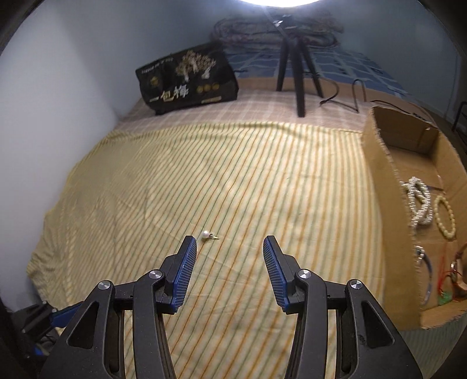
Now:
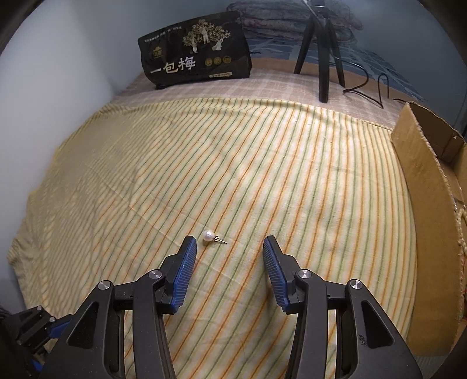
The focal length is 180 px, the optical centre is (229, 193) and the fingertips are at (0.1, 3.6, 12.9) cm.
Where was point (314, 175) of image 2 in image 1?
[286, 183]
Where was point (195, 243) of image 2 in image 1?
[195, 243]
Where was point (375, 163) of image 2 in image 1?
[342, 166]
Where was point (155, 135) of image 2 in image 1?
[160, 159]
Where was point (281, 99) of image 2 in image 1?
[261, 121]
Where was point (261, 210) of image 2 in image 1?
[243, 213]
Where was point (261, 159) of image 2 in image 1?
[244, 175]
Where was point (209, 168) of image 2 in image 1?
[205, 185]
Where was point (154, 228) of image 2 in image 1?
[166, 233]
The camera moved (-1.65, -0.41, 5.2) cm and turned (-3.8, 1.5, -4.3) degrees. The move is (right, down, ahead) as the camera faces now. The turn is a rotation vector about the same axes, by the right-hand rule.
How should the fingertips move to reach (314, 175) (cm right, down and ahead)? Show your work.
Same point in image 1: (286, 183)
Lens distortion: too large to triangulate
Depth by eye ≈ 15.1 cm
Right of the camera ≈ 7.7 cm
Down from the camera ≈ -1.7 cm
From the fingertips = (right, down, depth) − fingertips = (7.7, -1.7, 15.1) − (0.1, 3.6, 12.9) = (7.6, -5.3, 2.2) cm
Would closing now pinch that exact spot? no
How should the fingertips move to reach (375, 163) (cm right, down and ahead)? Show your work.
Same point in image 1: (342, 166)
Lens distortion: too large to triangulate
Depth by eye ≈ 14.6 cm
Right of the camera ≈ 15.9 cm
Down from the camera ≈ -3.3 cm
From the fingertips = (right, down, depth) − fingertips = (15.9, -3.3, 14.6) − (0.1, 3.6, 12.9) = (15.8, -6.9, 1.7) cm
Would closing now pinch that exact spot? no
